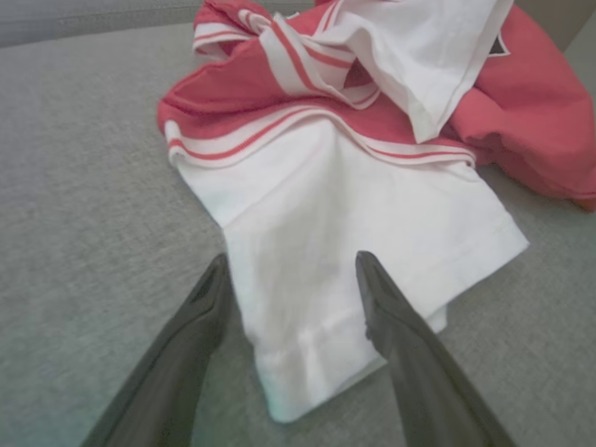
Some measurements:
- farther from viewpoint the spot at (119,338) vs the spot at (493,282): spot at (493,282)
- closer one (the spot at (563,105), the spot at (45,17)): spot at (563,105)
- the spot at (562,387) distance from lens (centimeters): 11.3
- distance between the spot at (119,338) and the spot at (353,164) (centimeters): 11.8
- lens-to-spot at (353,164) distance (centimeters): 14.7
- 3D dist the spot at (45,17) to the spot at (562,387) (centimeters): 50.3
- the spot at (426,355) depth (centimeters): 6.6
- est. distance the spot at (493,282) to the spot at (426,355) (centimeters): 9.0
